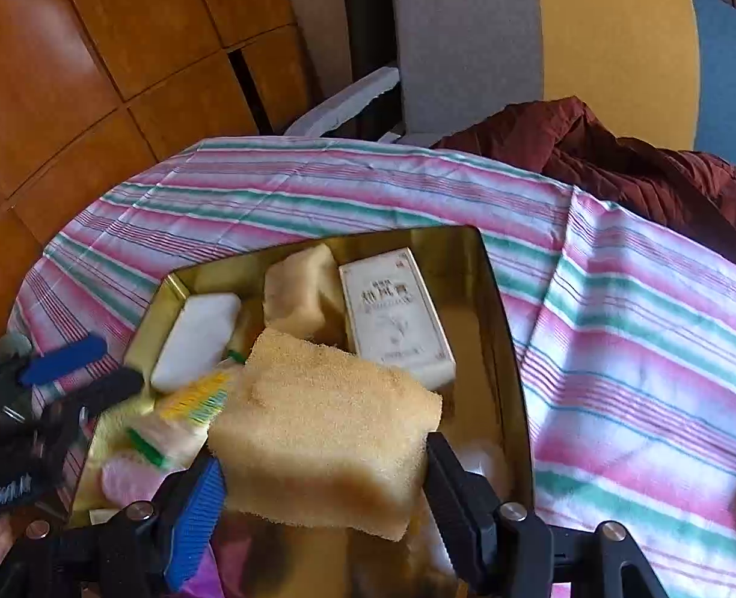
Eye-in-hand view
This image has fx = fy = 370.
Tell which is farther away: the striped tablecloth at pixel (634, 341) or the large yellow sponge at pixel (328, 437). striped tablecloth
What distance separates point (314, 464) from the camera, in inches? 3.6
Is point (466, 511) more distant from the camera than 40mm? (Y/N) Y
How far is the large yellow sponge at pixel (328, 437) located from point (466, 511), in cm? 4.3
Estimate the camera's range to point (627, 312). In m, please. 0.247
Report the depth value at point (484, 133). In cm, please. 49.3
